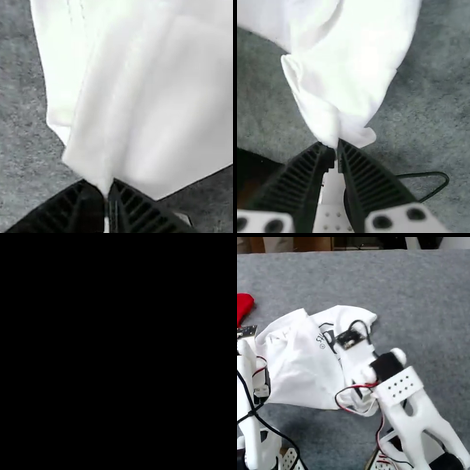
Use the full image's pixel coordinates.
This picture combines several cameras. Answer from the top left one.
Check: the white shirt at pixel (216, 47) nearer than 3.2 inches to camera? Write 1 for yes and 0 for no. 0
I need to know which of the point at (177, 104) and the point at (80, 214) is farther from the camera. point at (177, 104)
What is the distance between the camera and the point at (212, 68)? (in inches) 6.4
Work out how far the point at (23, 209) is from the camera's viewpoint. (in inches) 9.3
Looking from the camera, how much further away is the point at (208, 216) than the point at (199, 124)? (in inches) 2.6
Does the gap between the lens and the point at (211, 218) exceed 4.4 inches? Write 1 for yes and 0 for no. 1
Please determine how far apart the point at (211, 218) and the white shirt at pixel (216, 47) are. (in inches) 4.8
